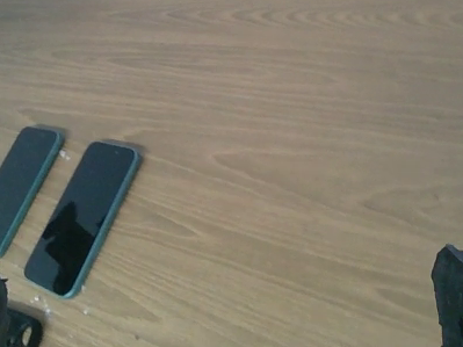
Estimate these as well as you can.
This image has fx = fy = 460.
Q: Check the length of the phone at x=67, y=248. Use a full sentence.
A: From one end to the other, the phone at x=67, y=248 is roughly 14.7 cm.
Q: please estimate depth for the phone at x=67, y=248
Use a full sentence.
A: Along the camera's viewing axis, the phone at x=67, y=248 is 41.2 cm out.
